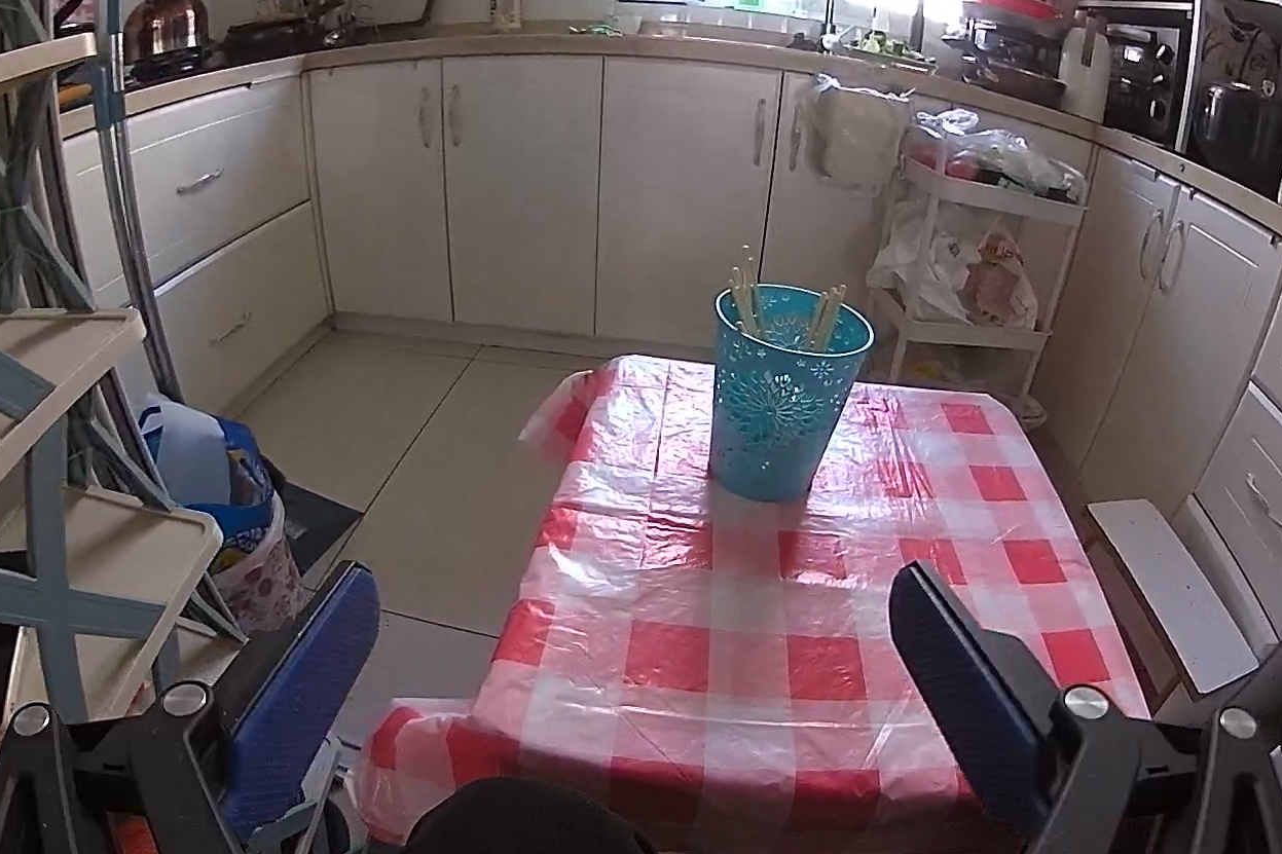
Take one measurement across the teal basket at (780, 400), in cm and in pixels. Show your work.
Physical size ≈ 19.3 cm
Edge pixels: (788, 499), (795, 288)
Apparent size = √((795 − 788)² + (499 − 288)²) = 211 px
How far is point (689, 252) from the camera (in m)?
1.396
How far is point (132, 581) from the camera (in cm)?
31.1
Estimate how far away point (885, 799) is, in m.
0.305
